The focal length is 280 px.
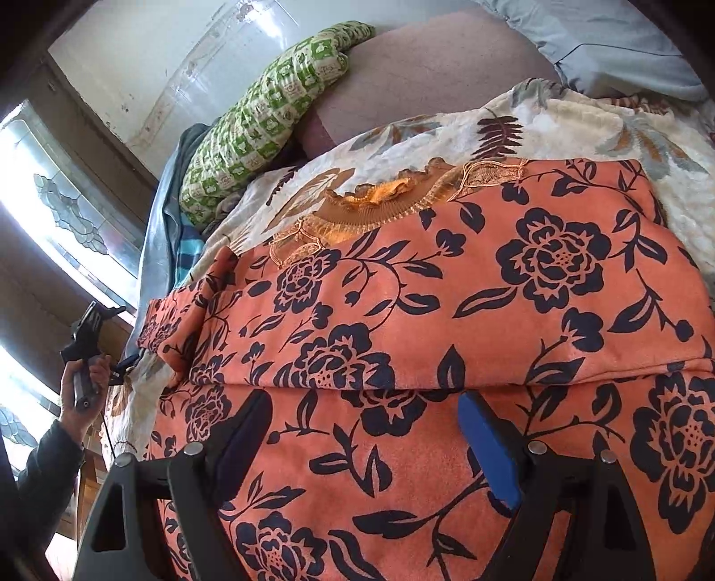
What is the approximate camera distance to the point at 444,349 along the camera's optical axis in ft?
0.45

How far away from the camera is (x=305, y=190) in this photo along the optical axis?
41.4 cm

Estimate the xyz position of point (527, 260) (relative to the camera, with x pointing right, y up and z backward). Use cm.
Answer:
(9.7, 3.2, -13.9)

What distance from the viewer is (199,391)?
9.40 inches

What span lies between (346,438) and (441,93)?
0.49 meters

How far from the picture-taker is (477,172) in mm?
196

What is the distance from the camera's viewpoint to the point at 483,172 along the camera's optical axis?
7.59 inches

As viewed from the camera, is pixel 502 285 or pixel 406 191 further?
pixel 406 191

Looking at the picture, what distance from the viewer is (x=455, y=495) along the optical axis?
0.09 meters

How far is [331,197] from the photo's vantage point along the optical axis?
289mm

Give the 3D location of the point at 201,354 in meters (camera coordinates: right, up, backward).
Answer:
(-0.172, -0.042, -0.256)

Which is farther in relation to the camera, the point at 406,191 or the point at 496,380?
the point at 406,191

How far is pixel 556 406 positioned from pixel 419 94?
47.9 cm

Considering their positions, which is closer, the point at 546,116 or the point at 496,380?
the point at 496,380

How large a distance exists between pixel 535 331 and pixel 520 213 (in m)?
0.09

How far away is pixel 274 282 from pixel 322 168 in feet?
0.94

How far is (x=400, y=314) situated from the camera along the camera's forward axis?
164 mm

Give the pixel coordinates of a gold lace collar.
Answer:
(380, 201)
